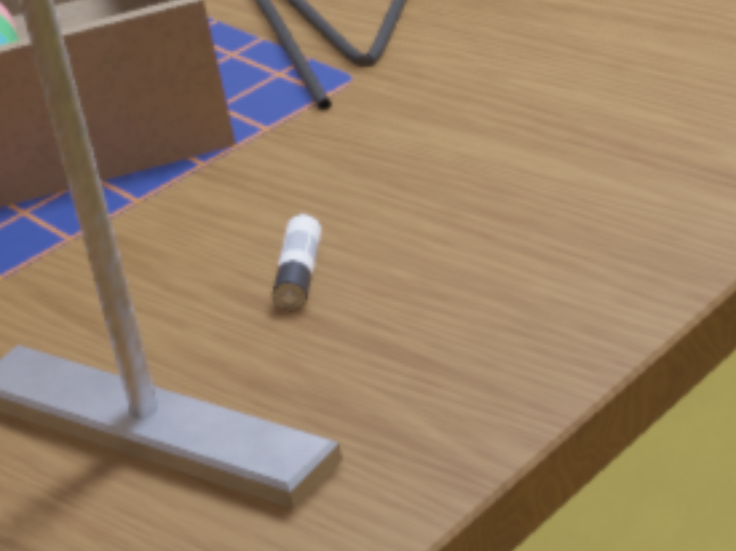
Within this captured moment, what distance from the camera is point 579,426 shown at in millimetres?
843

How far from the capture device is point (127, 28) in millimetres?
1014

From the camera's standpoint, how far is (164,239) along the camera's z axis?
0.997m

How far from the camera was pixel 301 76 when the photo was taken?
1.093 metres
